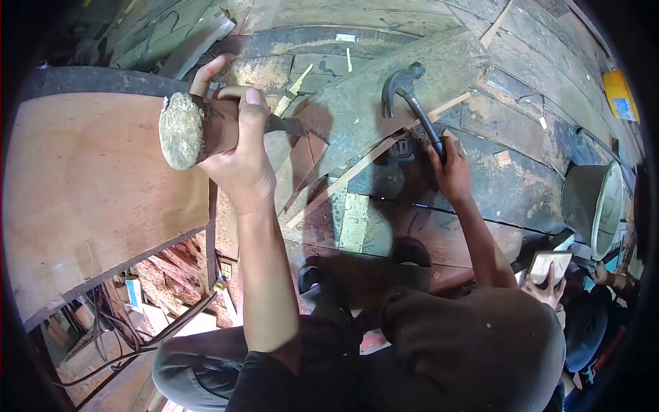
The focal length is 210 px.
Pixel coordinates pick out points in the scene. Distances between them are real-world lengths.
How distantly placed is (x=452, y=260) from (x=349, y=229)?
289mm

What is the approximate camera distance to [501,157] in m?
0.367

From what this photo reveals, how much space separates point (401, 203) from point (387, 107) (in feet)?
0.752

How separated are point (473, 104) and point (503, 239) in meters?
0.362

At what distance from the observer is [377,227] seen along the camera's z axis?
483 millimetres

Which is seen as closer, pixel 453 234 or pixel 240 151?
pixel 240 151

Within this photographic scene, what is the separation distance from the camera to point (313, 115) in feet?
1.189

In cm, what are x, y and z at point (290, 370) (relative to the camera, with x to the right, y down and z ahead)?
(-5.1, 22.1, 22.8)

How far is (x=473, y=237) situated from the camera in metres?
0.311

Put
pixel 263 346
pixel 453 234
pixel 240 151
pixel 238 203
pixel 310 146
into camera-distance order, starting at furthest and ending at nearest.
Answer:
1. pixel 453 234
2. pixel 310 146
3. pixel 263 346
4. pixel 238 203
5. pixel 240 151

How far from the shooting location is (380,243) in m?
0.494

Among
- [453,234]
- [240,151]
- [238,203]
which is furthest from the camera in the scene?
[453,234]

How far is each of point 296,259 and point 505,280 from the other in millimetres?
484

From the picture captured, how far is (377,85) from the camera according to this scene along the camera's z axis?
1.074ft

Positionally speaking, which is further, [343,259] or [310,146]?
[343,259]

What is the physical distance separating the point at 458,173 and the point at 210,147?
38.3 centimetres

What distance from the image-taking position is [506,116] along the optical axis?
0.338 metres

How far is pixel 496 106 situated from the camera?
1.117 ft

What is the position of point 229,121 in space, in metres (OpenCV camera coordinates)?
(-0.067, -0.061, 0.125)

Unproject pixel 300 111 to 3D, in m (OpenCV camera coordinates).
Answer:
(-0.050, -0.187, 0.366)

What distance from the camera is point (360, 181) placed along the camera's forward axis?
0.460m

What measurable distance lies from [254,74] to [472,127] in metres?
0.548

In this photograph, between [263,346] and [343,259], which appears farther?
[343,259]
